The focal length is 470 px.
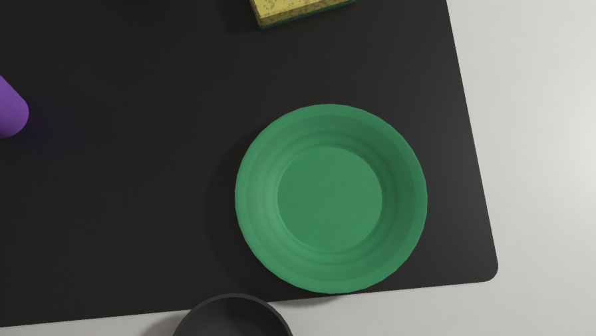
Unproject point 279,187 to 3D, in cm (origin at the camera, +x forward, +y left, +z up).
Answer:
(44.2, 1.8, -1.8)

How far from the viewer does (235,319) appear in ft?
1.342

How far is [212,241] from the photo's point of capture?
0.432 metres

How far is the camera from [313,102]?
469 mm

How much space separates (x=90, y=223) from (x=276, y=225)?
17.1cm

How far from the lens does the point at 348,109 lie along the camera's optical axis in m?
0.446

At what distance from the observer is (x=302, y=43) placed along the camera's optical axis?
19.13 inches

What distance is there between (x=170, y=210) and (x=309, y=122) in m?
0.154

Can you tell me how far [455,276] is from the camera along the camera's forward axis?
0.427 m

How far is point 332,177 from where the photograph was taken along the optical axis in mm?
445

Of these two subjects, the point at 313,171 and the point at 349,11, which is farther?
the point at 349,11

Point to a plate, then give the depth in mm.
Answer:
[330,199], 440 mm

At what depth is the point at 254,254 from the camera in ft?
1.343

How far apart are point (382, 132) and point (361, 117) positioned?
0.024 metres

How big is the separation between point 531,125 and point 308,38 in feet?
0.785

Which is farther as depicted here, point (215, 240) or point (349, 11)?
point (349, 11)

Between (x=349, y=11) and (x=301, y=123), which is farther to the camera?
(x=349, y=11)

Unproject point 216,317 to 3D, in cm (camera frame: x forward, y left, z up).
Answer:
(40.5, 7.0, -12.7)
